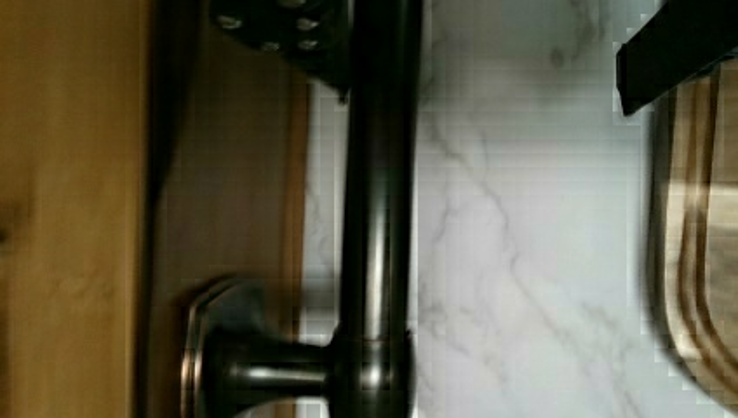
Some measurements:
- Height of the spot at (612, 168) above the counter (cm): 0.0
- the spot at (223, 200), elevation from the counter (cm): 7.9
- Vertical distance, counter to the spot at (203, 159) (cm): 9.3
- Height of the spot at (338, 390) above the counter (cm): 8.2
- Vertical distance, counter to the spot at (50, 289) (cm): 12.6
